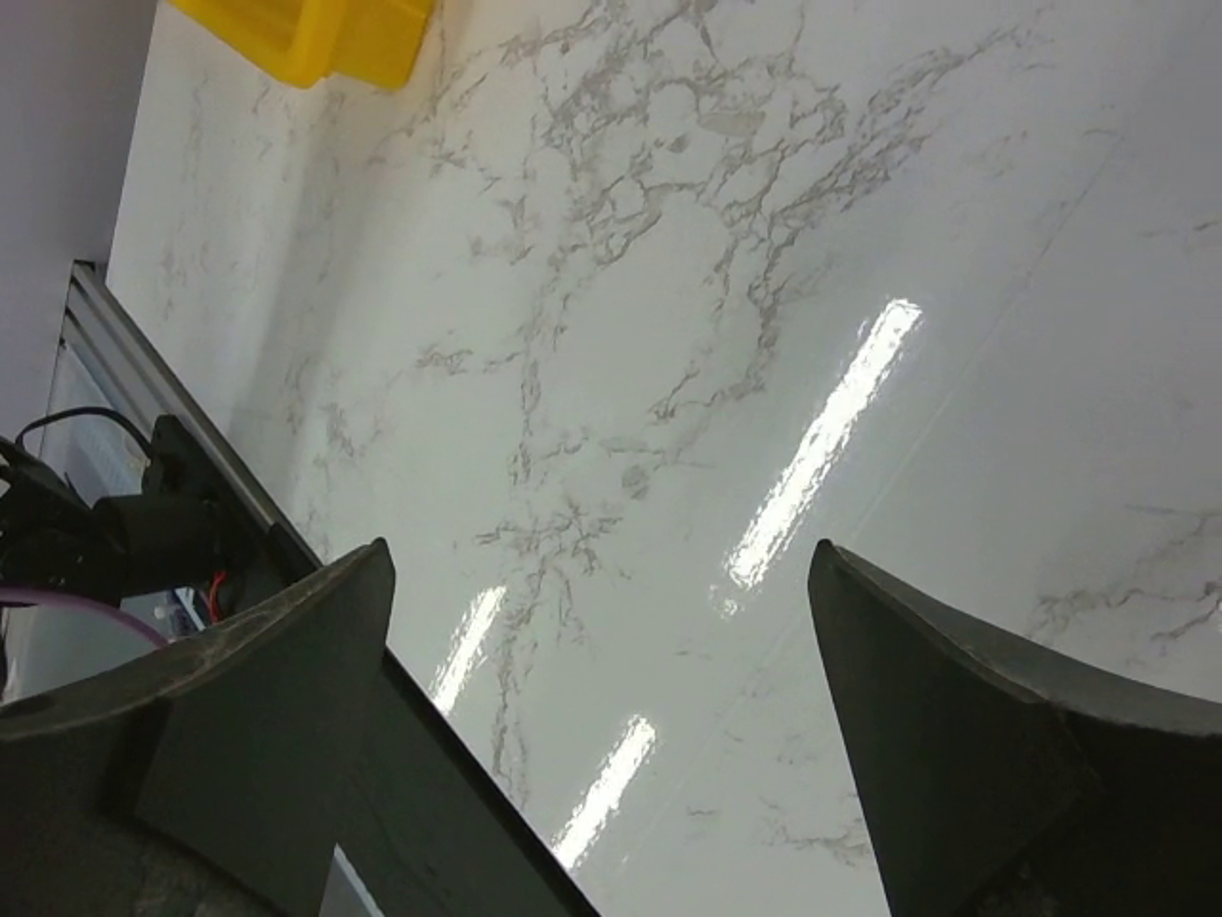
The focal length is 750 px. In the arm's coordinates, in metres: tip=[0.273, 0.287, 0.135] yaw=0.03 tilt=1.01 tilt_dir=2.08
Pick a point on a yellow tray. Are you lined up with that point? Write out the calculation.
Yellow tray: pixel (302, 39)
Going straight down, the gripper lands at: (821, 515)
Offset right in the image ≈ -0.193 m
Offset up in the image ≈ 0.192 m
Image right, in the arm's axes = (cos(yaw), sin(yaw)) = (cos(0.03), sin(0.03)) = (1.000, 0.030)
Image up, in the arm's axes = (-sin(yaw), cos(yaw)) = (-0.030, 1.000)
Move = offset right × image right + offset up × image up = -0.193 × (1.000, 0.030) + 0.192 × (-0.030, 1.000) = (-0.199, 0.186) m
Target = tip + move = (0.273, 0.287) + (-0.199, 0.186) = (0.074, 0.473) m
Distance to move = √((-0.199)² + 0.186²) = 0.272 m
Lined up (within 0.02 m)? 0.272 ≥ 0.02, so no
